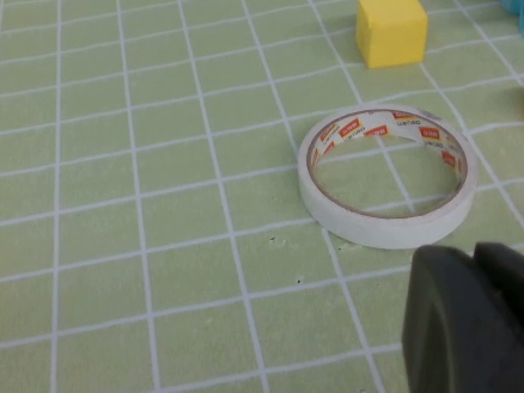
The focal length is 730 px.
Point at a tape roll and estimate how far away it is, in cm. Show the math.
Pixel: (365, 228)
Edges: (299, 176), (476, 176)
Apparent size = 476 - 299 = 177 px
Actual size: about 9.2 cm
Depth = focal length * actual size / apparent size = 730 * 9.2 / 177 = 37.9 cm
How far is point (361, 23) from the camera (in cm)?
49.4
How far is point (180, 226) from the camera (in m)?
0.411
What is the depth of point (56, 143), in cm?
48.1
